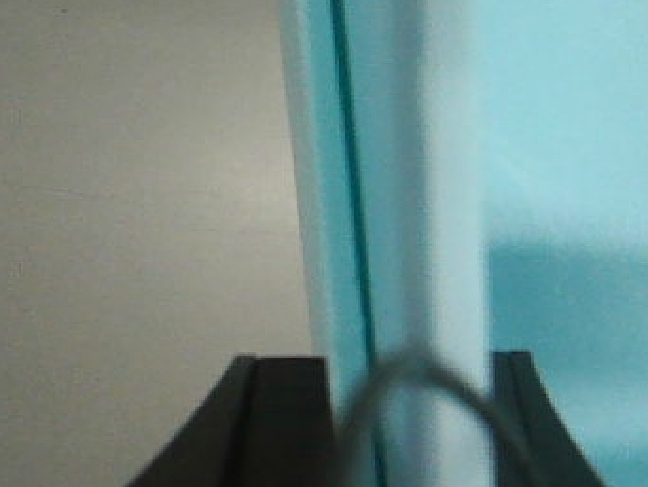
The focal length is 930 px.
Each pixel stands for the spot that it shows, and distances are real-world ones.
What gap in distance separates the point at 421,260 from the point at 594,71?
0.106 m

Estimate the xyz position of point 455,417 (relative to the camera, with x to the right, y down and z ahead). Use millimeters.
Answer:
(13, 17, 92)

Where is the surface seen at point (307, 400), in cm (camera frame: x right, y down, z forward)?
(-0.2, 1.6, 10.0)

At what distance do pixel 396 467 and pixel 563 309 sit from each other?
0.100 meters

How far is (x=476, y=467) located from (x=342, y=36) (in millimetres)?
47

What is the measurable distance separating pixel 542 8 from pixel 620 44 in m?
0.017

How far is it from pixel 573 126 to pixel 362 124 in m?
0.089

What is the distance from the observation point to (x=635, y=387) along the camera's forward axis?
19.1cm

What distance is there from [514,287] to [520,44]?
47 millimetres

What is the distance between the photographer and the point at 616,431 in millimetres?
194

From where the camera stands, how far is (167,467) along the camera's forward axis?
89 mm

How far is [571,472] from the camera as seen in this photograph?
88 millimetres

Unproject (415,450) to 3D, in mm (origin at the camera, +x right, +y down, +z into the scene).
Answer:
(9, 20, 93)

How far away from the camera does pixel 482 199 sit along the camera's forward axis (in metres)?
0.175

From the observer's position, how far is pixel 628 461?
7.73 inches

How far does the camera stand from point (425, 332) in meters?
0.085

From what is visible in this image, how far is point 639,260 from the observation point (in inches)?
7.11

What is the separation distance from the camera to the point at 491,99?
6.84 inches
